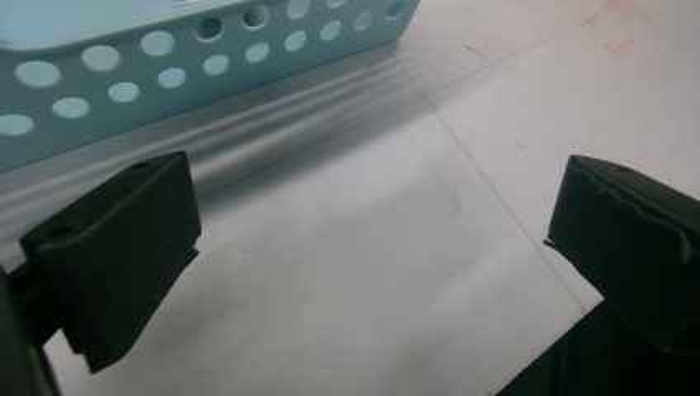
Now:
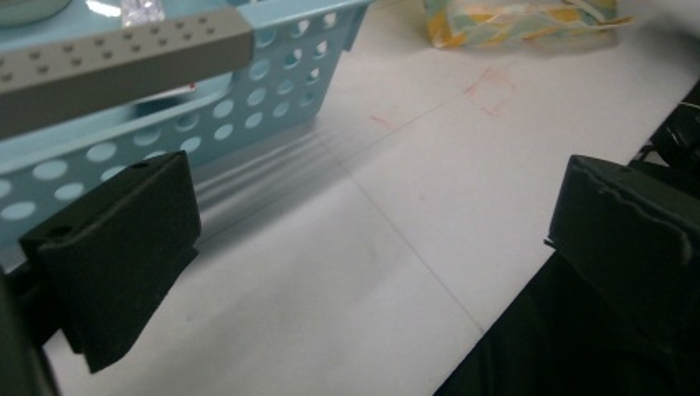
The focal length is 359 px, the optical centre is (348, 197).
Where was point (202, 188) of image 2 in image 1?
[265, 110]
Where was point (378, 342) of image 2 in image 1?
[456, 305]
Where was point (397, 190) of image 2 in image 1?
[490, 133]
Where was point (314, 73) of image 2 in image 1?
out of view
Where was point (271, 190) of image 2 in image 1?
[343, 119]
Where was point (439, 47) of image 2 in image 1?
out of view
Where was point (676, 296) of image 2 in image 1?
on the gripper
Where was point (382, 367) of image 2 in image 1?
[458, 334]
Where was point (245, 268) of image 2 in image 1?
[308, 202]
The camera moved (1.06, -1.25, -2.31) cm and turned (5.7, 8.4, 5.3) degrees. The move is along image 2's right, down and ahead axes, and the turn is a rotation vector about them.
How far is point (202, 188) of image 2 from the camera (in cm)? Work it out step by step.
Same point in image 1: (265, 110)
Lens distortion: small
Corrected for the turn = (265, 110) rotated by (-5.7, -8.4, -5.3) degrees = (203, 155)
Shift in y = 155 − 188 = -33 px
Pixels from centre = 155 − 197 = -42 px
Depth = (focal length × move down − pixels from centre × move ahead) / shift = (359 × (-1.25) − (-42) × (-2.31)) / (-33) = (-448.75 − 97.02) / (-33) = -545.77 / (-33) = 16.5 cm
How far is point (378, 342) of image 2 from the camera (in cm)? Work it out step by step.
Same point in image 1: (456, 305)
Lens distortion: small
Corrected for the turn = (456, 305) rotated by (-5.7, -8.4, -5.3) degrees = (414, 333)
Shift in x = 414 − 378 = 36 px
Pixels from centre = 414 − 348 = 66 px
Depth = (focal length × move right − pixels from centre × move ahead) / shift = (359 × 1.06 − 66 × (-2.31)) / 36 = (380.54 − (-152.46)) / 36 = 533 / 36 = 14.8 cm
